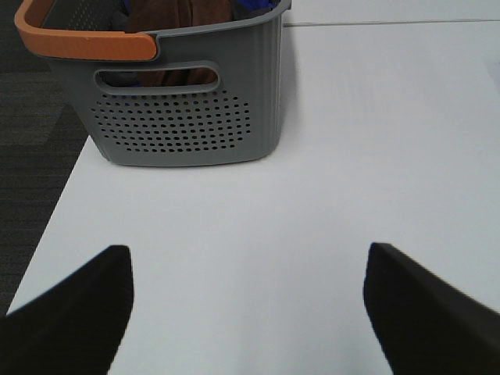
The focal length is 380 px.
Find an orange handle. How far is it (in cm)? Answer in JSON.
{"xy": [82, 41], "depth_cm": 32.3}
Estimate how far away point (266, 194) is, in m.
0.45
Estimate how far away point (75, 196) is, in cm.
46.8
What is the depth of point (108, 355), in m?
0.10
